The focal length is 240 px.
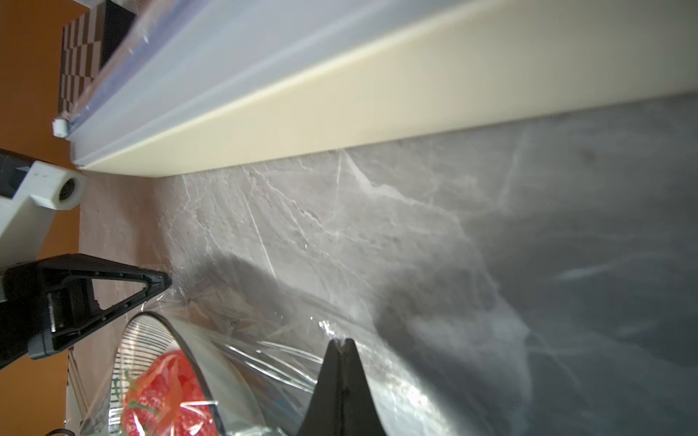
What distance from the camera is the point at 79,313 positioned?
0.654ft

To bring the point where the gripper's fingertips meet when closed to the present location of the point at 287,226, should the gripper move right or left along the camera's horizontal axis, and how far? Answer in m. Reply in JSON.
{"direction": "left", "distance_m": 0.032}

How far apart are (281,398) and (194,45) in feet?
0.53

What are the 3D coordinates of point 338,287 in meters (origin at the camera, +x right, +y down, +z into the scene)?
(-0.002, 0.034, 0.120)

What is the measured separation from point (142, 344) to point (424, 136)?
0.715ft

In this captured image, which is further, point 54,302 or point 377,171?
point 54,302

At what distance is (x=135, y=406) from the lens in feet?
0.49

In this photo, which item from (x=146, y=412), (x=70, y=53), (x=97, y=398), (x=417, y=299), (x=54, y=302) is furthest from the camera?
(x=97, y=398)

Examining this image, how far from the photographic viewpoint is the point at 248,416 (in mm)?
119

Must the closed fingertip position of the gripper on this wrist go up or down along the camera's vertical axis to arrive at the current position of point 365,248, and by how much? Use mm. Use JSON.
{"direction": "up", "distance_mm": 36}

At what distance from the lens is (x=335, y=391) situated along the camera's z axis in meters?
0.07

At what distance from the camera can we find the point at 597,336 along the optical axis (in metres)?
0.07

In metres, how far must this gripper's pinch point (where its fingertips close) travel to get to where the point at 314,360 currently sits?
0.04

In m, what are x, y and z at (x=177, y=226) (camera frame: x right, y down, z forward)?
(-0.153, 0.012, 0.228)

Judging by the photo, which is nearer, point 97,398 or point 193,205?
point 193,205

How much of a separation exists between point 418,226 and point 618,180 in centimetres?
5.5

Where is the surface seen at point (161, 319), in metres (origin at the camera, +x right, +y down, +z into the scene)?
(-0.105, 0.058, 0.143)

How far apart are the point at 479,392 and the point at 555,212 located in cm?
6.1

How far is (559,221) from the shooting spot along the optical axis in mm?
73

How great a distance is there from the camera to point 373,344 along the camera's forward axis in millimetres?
108

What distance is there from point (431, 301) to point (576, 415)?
0.151 ft

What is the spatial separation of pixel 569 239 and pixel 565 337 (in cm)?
2.7

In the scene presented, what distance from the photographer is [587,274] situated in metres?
0.07

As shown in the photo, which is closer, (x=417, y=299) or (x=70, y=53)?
(x=417, y=299)

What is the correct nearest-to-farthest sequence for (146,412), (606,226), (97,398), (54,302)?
(606,226) → (146,412) → (54,302) → (97,398)

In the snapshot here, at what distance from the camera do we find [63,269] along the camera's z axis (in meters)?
0.19

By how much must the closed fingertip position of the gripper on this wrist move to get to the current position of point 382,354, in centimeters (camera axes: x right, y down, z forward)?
(1.7, 0.6, 1.0)
